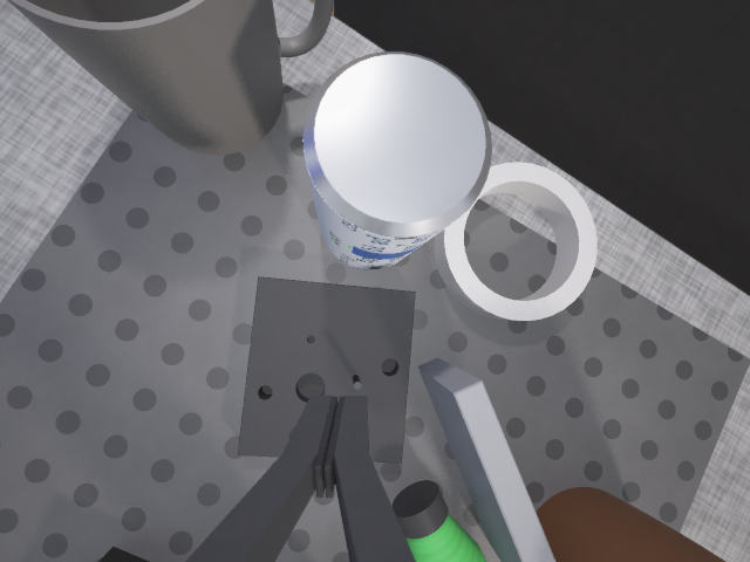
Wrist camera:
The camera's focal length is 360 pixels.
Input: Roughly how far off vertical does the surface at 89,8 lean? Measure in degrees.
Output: 3°
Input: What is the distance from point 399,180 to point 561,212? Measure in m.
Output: 0.166 m
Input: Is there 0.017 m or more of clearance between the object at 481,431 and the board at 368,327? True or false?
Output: false
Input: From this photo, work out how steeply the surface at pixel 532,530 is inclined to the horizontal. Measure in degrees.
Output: 0°
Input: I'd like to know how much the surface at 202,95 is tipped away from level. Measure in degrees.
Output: 88°
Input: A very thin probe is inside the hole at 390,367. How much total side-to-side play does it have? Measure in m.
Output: 0.011 m
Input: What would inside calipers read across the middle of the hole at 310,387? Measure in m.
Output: 0.017 m
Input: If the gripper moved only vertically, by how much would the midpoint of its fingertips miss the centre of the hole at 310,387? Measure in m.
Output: 0.020 m
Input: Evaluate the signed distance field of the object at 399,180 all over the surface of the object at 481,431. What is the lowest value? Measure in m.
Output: 0.068 m
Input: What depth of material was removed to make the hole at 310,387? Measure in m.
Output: 0.011 m
